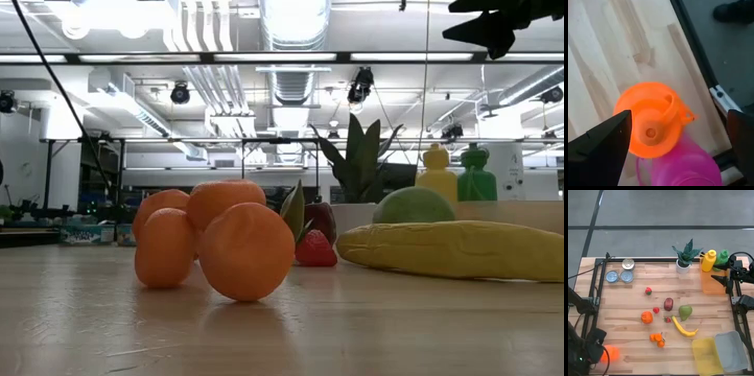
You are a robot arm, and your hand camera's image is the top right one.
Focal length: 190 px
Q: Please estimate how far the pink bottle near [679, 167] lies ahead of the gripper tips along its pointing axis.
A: 4.6 cm
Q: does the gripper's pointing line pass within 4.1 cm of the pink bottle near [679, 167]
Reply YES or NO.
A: NO
